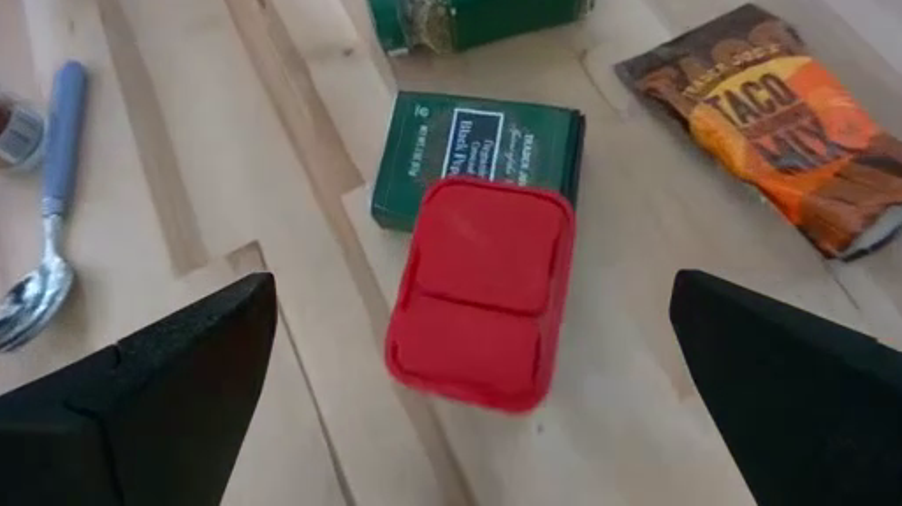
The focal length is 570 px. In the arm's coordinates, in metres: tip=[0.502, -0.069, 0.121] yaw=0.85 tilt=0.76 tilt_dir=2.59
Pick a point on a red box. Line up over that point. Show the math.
Red box: pixel (484, 292)
Going straight down, the gripper lands at: (491, 336)
Gap right in the image ≈ -0.001 m
Gap up in the image ≈ 0.012 m
Image right, in the arm's axes = (cos(yaw), sin(yaw)) = (cos(0.85), sin(0.85)) = (0.660, 0.751)
Image up, in the arm's axes = (-sin(yaw), cos(yaw)) = (-0.751, 0.660)
Move = gap right * image right + gap up * image up = -0.001 * (0.660, 0.751) + 0.012 * (-0.751, 0.660) = (-0.010, 0.007) m
New position = tip + move = (0.502, -0.069) + (-0.010, 0.007) = (0.492, -0.062) m
Distance to move = sqrt((-0.010)^2 + 0.007^2) = 0.012 m
Lined up already (within 0.02 m)? 0.012 < 0.02, so yes
